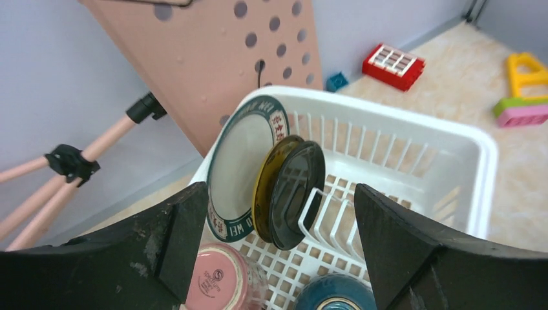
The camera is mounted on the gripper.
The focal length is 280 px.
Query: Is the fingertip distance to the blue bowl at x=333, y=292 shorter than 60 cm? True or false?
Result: true
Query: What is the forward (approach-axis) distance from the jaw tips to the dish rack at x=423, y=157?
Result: Around 17.6 cm to go.
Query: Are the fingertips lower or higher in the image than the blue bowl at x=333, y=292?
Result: The fingertips are higher in the image.
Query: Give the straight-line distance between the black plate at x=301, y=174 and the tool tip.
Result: Around 23.2 cm, I'd say.
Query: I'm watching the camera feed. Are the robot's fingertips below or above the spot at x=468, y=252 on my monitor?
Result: In the picture, the robot's fingertips are above the spot at x=468, y=252.
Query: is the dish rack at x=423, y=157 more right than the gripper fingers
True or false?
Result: true
